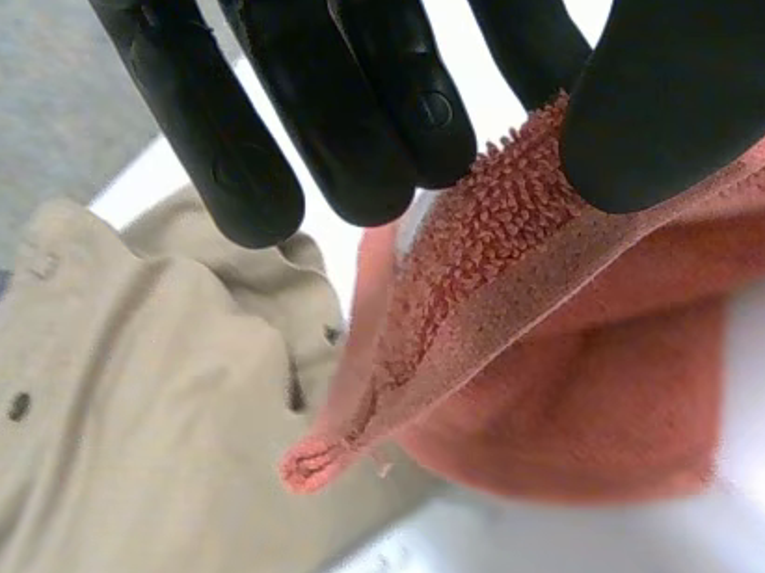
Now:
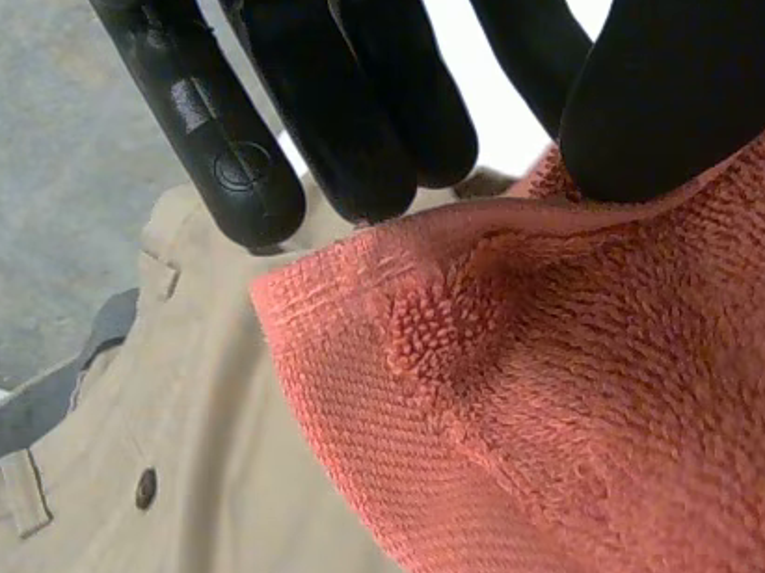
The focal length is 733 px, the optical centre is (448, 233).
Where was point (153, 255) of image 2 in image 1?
[33, 246]
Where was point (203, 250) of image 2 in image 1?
[87, 246]
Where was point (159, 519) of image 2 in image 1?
[32, 423]
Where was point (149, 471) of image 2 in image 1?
[23, 395]
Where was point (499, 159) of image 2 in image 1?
hidden
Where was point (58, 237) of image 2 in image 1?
out of view
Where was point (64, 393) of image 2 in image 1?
out of view
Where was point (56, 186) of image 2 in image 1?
out of view
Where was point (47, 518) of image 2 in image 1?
out of view
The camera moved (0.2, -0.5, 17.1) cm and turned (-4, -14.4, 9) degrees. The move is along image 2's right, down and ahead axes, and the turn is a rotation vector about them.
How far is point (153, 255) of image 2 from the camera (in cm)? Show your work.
In image 1: (33, 246)
Lens distortion: small
Corrected for the turn = (33, 246) rotated by (4, 14.4, -9) degrees = (252, 241)
Parallax in x = 252 - 153 = 99 px
Pixels from centre = 252 - 448 = -196 px
Depth = (focal length × move right - pixels from centre × move ahead) / parallax = (733 × 0.2 - (-196) × 17.1) / 99 = (146.6 - (-3351.6)) / 99 = 3498.2 / 99 = 35.3 cm
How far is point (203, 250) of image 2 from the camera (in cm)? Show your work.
In image 1: (87, 246)
Lens distortion: small
Corrected for the turn = (87, 246) rotated by (4, 14.4, -9) degrees = (296, 234)
Parallax in x = 296 - 203 = 93 px
Pixels from centre = 296 - 448 = -152 px
Depth = (focal length × move right - pixels from centre × move ahead) / parallax = (733 × 0.2 - (-152) × 17.1) / 93 = (146.6 - (-2599.2)) / 93 = 2745.8 / 93 = 29.5 cm
